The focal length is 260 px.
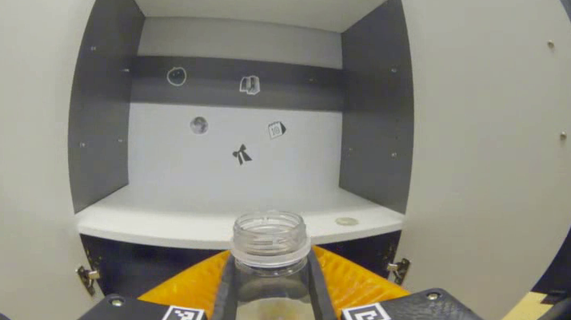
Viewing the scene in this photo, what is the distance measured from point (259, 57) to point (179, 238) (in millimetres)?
477

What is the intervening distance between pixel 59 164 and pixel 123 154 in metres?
0.273

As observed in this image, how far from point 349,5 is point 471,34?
0.308m

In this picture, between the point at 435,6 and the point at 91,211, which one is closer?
the point at 435,6

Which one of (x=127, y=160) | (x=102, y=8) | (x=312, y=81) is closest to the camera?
(x=102, y=8)

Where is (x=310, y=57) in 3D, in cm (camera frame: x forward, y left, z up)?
(58.8, -6.6, 29.0)

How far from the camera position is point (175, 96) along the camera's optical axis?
52.0 cm

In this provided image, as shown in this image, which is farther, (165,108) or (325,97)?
(325,97)

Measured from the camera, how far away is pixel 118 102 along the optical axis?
421 millimetres

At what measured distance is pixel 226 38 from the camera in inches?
20.78

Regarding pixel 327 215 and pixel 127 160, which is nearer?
pixel 327 215

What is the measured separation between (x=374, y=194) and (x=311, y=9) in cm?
46.8

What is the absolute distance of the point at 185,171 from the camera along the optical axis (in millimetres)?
554

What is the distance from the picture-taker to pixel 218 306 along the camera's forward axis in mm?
87

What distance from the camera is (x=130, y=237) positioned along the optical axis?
27.6 centimetres

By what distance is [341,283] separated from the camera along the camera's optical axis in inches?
4.23

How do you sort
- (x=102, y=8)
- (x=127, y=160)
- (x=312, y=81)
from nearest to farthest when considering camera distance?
(x=102, y=8) < (x=127, y=160) < (x=312, y=81)

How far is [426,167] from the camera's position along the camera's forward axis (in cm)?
33.9

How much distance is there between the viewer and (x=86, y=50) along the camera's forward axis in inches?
9.66

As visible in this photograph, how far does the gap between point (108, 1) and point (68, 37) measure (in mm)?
143

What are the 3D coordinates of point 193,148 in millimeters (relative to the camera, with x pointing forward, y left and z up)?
(551, 208, 26)

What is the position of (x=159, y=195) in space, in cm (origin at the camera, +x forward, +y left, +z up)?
(49.1, 26.2, -9.3)

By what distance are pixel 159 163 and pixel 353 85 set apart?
1.630 ft
